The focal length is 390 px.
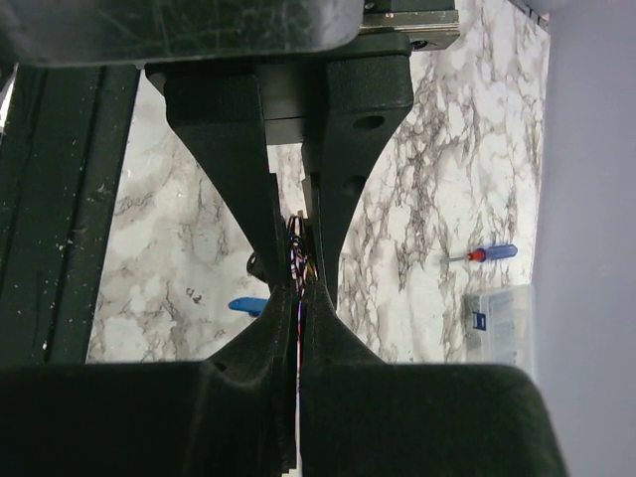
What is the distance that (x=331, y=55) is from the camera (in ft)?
0.281

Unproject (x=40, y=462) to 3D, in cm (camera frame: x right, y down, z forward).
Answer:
(-2.1, 1.6, 2.8)

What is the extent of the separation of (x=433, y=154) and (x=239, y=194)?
0.530 metres

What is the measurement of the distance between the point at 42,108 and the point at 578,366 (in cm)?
81.7

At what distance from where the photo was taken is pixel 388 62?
8.8 centimetres

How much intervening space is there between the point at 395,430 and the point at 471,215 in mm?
662

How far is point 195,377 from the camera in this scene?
3.4 centimetres

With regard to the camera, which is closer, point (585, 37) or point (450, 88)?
point (450, 88)

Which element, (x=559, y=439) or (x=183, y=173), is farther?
(x=559, y=439)

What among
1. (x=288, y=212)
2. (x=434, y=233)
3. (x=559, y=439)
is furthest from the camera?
(x=559, y=439)

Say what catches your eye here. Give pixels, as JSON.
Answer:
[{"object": "blue key", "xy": [249, 305]}, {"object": "ring", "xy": [299, 249]}]

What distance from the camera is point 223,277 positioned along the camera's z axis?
16.77 inches

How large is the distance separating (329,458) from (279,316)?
3.03 inches

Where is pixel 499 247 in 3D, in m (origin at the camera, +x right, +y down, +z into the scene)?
(0.303, 0.011, 0.659)

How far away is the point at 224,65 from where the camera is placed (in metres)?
0.084

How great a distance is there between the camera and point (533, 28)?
2.437 ft

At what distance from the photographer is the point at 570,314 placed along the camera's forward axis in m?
0.673

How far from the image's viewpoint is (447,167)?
614 millimetres
